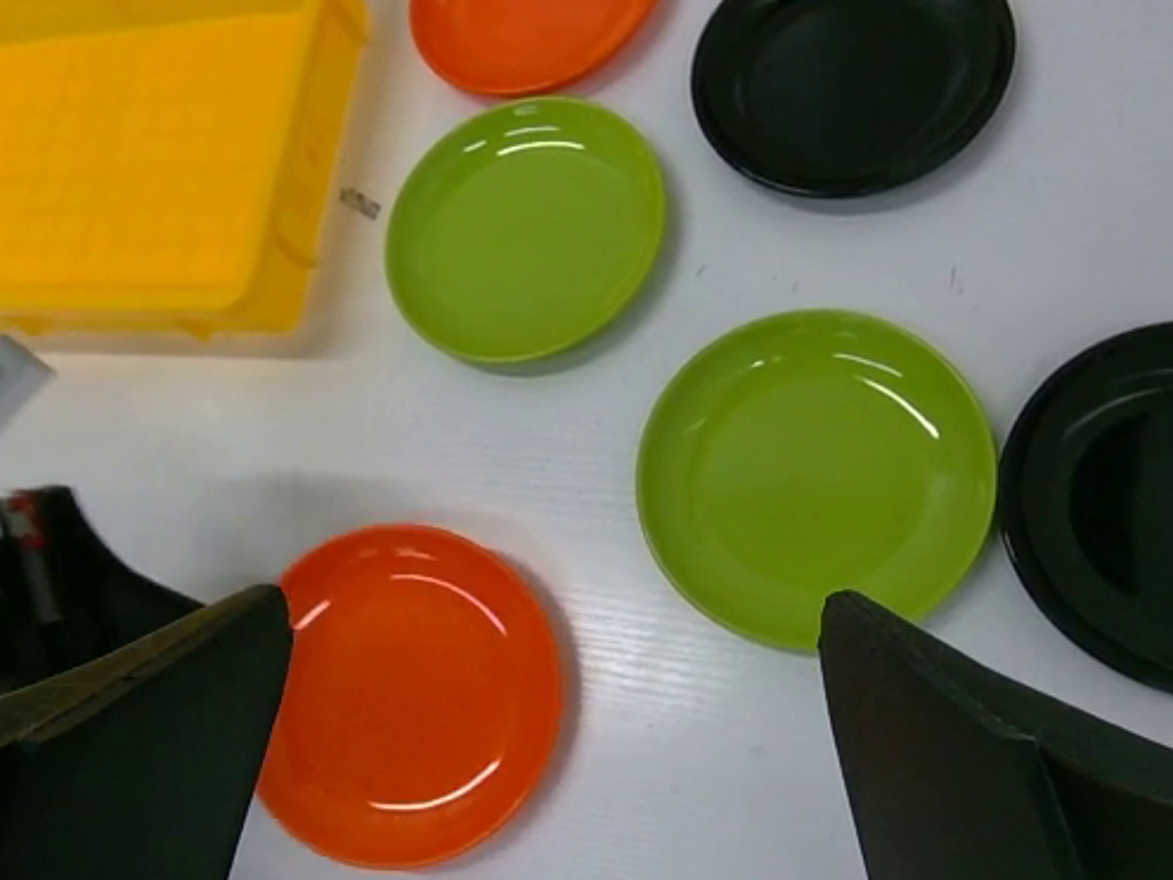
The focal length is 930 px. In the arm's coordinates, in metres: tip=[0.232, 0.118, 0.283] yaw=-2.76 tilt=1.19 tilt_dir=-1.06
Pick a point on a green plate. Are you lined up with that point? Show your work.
Green plate: at (814, 455)
Spot straight below the gripper: (768, 713)
Error right in the image ≈ 0.025 m
Error up in the image ≈ 0.112 m
Image right, in the arm's axes = (cos(yaw), sin(yaw)) = (cos(-2.76), sin(-2.76)) = (-0.928, -0.372)
Image up, in the arm's axes = (-sin(yaw), cos(yaw)) = (0.372, -0.928)
Move = error right × image right + error up × image up = 0.025 × (-0.928, -0.372) + 0.112 × (0.372, -0.928) = (0.018, -0.113) m
Target = tip + move = (0.232, 0.118) + (0.018, -0.113) = (0.250, 0.005) m
Length of the move = √(0.018² + (-0.113)²) = 0.114 m
Lined up (within 0.02 m)? 0.114 ≥ 0.02, so no
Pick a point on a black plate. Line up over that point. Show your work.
Black plate: at (852, 65)
Spot straight below the gripper: (768, 713)
Error right in the image ≈ 0.058 m
Error up in the image ≈ 0.310 m
Image right, in the arm's axes = (cos(yaw), sin(yaw)) = (cos(-2.76), sin(-2.76)) = (-0.928, -0.372)
Image up, in the arm's axes = (-sin(yaw), cos(yaw)) = (0.372, -0.928)
Move = error right × image right + error up × image up = 0.058 × (-0.928, -0.372) + 0.310 × (0.372, -0.928) = (0.061, -0.309) m
Target = tip + move = (0.232, 0.118) + (0.061, -0.309) = (0.293, -0.191) m
Length of the move = √(0.061² + (-0.309)²) = 0.315 m
Already lined up (within 0.02 m)? 0.315 ≥ 0.02, so no
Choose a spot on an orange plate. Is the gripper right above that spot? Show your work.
Orange plate: at (415, 732)
Spot straight below the gripper: (768, 713)
Error right in the image ≈ -0.161 m
Error up in the image ≈ -0.007 m
Image right, in the arm's axes = (cos(yaw), sin(yaw)) = (cos(-2.76), sin(-2.76)) = (-0.928, -0.372)
Image up, in the arm's axes = (-sin(yaw), cos(yaw)) = (0.372, -0.928)
Move = error right × image right + error up × image up = -0.161 × (-0.928, -0.372) + (-0.007) × (0.372, -0.928) = (0.147, 0.066) m
Target = tip + move = (0.232, 0.118) + (0.147, 0.066) = (0.379, 0.184) m
Length of the move = √(0.147² + 0.066²) = 0.161 m
Lined up (within 0.02 m)? 0.161 ≥ 0.02, so no
